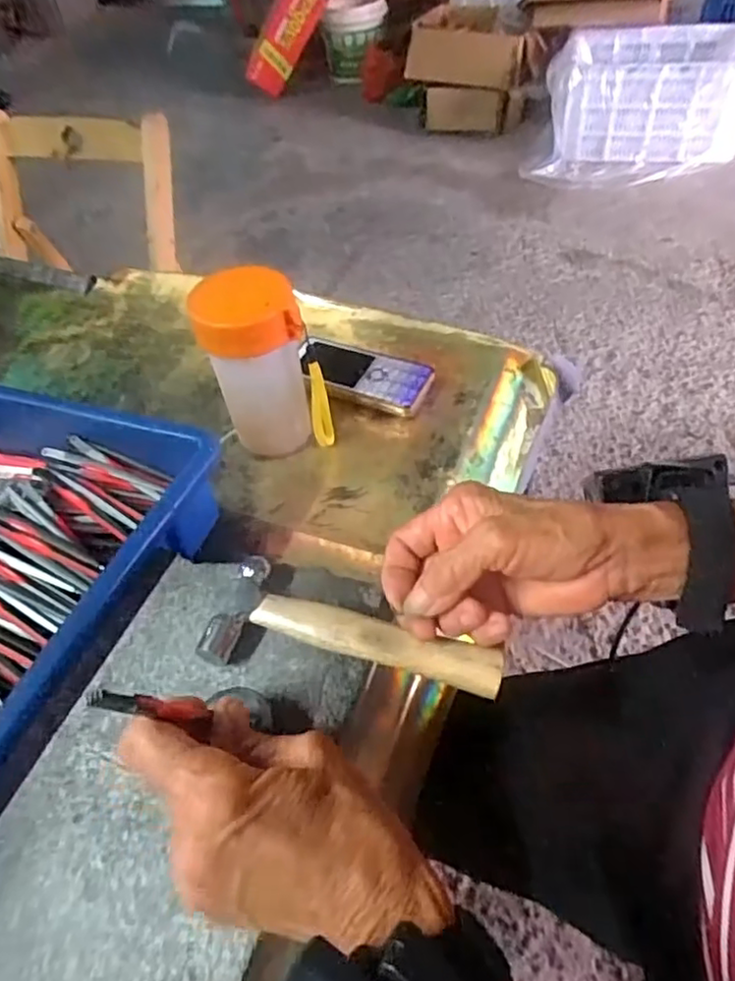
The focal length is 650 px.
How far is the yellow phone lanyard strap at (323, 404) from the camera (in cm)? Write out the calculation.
Opposite edges: (311, 362), (327, 447)
Physical size parallel to the image plane ≈ 6.5 cm
Size in the image = √((327 − 311)² + (447 − 362)²) = 86 px
Distance = focal length × physical size ÷ size in the image = 650 × 6.5 ÷ 86 = 49.1 cm
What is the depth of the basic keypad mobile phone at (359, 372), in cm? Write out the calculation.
Opposite edges: (300, 361), (428, 392)
Physical size parallel to the image plane ≈ 11.1 cm
Size in the image = √((428 − 300)² + (392 − 361)²) = 132 px
Distance = focal length × physical size ÷ size in the image = 650 × 11.1 ÷ 132 = 54.7 cm
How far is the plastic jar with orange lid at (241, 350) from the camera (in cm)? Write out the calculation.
Opposite edges: (228, 268), (290, 454)
Physical size parallel to the image plane ≈ 14.4 cm
Size in the image = √((290 − 228)² + (454 − 268)²) = 196 px
Distance = focal length × physical size ÷ size in the image = 650 × 14.4 ÷ 196 = 47.8 cm
